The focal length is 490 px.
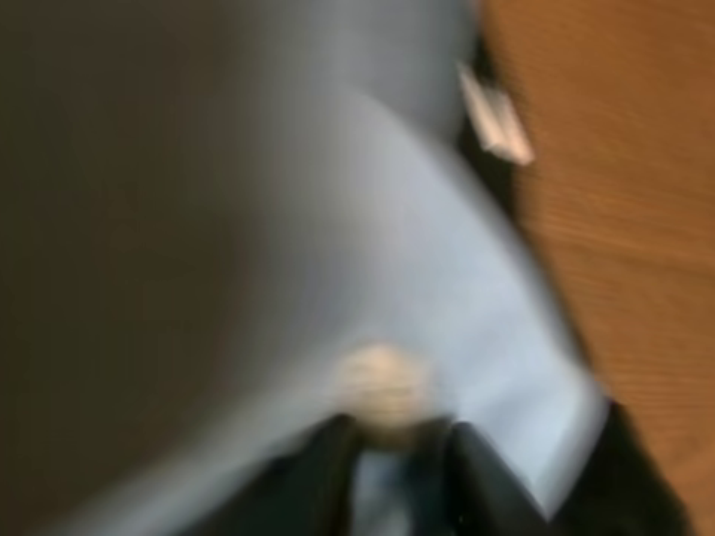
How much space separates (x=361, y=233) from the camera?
18.6 centimetres

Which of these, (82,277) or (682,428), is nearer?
(82,277)

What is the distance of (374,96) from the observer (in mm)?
188

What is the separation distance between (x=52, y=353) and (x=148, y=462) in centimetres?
4.5

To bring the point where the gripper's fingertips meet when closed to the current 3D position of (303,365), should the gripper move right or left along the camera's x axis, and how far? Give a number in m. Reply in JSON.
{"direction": "left", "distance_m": 0.028}

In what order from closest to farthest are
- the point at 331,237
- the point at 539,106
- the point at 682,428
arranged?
the point at 331,237
the point at 539,106
the point at 682,428

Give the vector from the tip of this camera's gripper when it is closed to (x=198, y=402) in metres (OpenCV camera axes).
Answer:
(-0.061, 0.011, 0.072)

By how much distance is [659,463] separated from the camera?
0.23 metres

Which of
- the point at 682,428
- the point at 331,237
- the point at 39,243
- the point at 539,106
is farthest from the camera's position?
the point at 682,428

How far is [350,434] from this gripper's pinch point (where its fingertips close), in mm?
12

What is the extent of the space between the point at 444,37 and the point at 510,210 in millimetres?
76

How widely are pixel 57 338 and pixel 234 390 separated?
55mm

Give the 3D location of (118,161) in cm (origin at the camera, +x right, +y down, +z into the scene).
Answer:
(-7.6, -3.4, 16.3)

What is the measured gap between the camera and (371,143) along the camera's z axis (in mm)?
189

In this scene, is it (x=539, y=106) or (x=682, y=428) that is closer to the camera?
(x=539, y=106)

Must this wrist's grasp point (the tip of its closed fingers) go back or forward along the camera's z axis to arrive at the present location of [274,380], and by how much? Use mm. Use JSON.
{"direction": "forward", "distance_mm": 78}

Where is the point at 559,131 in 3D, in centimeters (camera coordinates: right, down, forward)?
(9.2, -6.2, 21.1)

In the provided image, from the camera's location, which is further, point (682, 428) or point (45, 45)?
point (682, 428)

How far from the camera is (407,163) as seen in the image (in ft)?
0.63

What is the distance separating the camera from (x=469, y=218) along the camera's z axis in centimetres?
19.5

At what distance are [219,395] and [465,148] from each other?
0.13 metres

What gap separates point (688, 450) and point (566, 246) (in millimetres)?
136

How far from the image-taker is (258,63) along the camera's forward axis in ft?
0.58

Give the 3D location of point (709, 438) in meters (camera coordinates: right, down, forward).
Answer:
(0.191, 0.093, 0.243)

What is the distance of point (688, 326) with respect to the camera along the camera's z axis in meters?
0.24

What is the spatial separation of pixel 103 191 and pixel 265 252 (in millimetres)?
54

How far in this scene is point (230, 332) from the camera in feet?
0.56
